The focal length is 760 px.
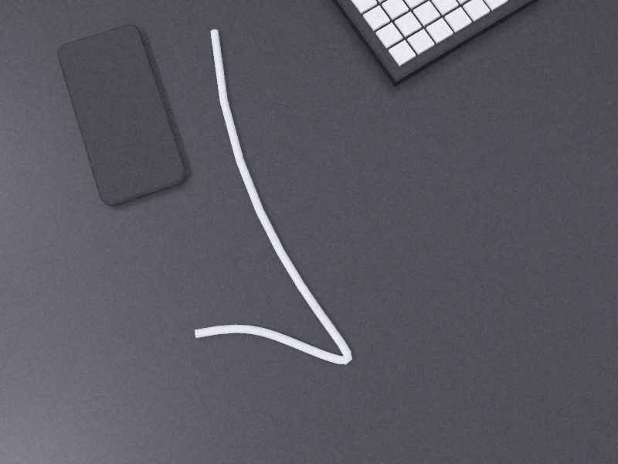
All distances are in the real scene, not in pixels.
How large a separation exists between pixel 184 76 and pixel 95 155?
0.100 meters

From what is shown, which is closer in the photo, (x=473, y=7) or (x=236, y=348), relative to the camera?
(x=236, y=348)

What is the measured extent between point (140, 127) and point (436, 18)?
0.864 feet

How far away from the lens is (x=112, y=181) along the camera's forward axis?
60.8cm

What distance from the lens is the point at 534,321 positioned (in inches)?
23.30

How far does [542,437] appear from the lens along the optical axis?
57.1 cm

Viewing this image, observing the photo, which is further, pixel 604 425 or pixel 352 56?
pixel 352 56

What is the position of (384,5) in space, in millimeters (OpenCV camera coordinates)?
(63, -191, 638)

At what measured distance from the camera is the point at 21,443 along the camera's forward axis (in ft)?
1.857

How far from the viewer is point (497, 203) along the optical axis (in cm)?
61.5

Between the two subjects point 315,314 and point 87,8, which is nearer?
point 315,314

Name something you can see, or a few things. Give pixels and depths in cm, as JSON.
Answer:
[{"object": "phone", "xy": [121, 115], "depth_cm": 62.1}]

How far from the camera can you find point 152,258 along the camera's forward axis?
0.601 metres

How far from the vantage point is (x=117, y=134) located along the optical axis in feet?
2.025

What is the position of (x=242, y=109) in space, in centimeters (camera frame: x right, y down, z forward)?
(-5.5, -10.2, 63.2)

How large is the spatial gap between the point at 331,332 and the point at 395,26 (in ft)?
0.857

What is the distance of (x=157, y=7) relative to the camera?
655mm

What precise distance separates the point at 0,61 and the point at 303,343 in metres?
0.349
